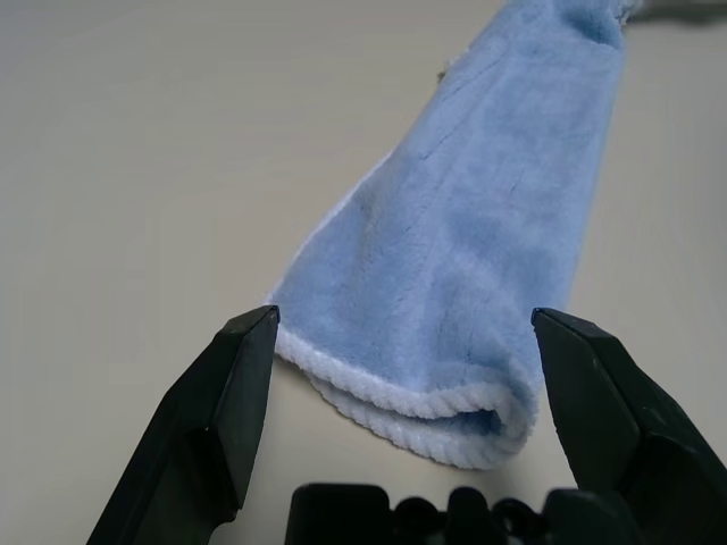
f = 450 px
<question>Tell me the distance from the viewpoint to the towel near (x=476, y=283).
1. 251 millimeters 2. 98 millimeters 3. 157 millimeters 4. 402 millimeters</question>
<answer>3</answer>
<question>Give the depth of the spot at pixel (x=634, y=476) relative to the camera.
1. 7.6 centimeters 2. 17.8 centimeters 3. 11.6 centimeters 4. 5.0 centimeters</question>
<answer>1</answer>
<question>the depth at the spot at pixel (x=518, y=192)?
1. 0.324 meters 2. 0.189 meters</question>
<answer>2</answer>
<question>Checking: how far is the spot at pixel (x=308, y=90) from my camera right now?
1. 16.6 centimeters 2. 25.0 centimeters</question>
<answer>2</answer>
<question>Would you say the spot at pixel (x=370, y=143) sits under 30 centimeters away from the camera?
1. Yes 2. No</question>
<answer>1</answer>
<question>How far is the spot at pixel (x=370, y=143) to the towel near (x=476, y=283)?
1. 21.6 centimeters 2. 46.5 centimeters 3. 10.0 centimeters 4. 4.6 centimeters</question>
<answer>3</answer>
